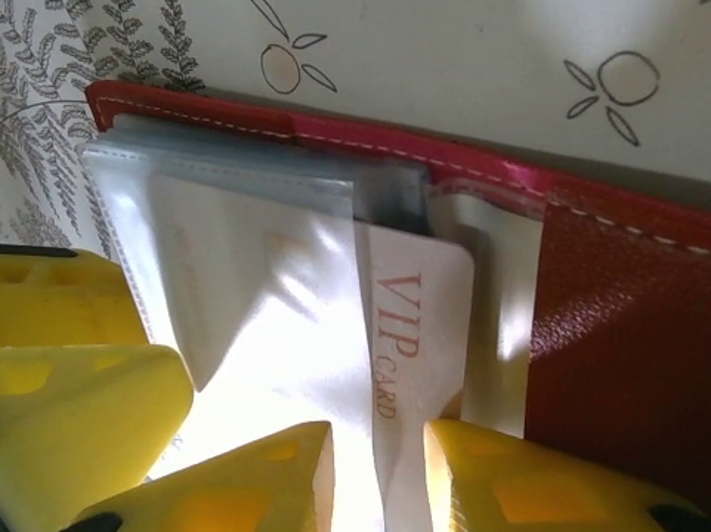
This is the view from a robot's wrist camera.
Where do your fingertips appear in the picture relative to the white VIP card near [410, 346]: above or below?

below

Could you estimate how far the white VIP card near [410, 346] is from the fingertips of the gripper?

2.0 cm

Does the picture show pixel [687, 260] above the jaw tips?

yes

